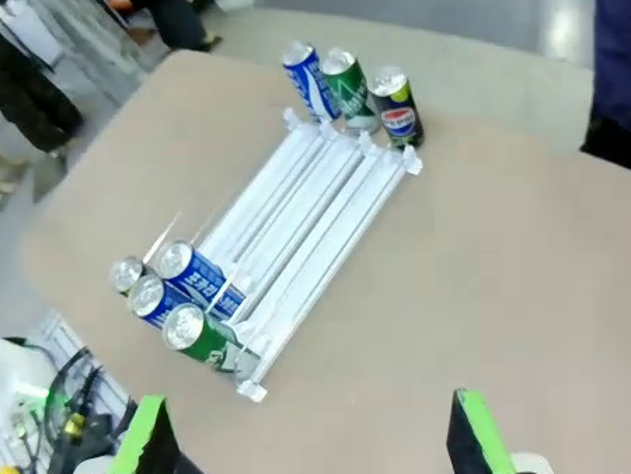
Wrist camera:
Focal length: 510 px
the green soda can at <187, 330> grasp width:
46 mm
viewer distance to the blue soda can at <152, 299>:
554 mm
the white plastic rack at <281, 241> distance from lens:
698 mm
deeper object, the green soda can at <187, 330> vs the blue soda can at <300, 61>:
the blue soda can
